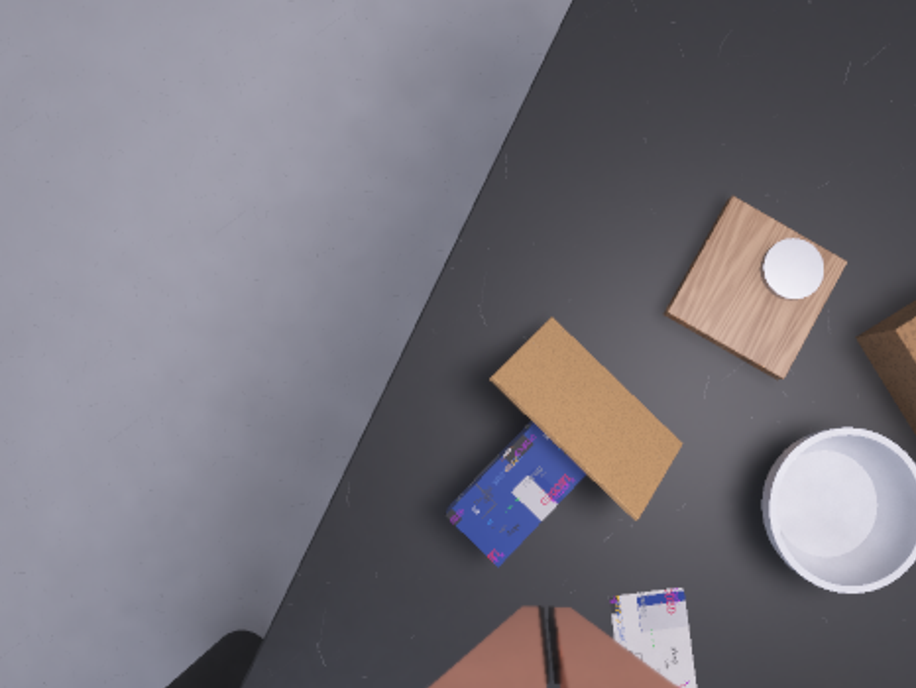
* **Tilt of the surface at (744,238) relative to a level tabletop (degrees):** 0
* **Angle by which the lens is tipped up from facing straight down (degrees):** 5
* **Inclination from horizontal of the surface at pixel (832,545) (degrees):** 1
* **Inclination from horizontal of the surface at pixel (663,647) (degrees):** 0
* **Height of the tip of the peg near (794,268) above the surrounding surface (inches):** 0.3
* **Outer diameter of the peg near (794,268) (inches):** 1.7
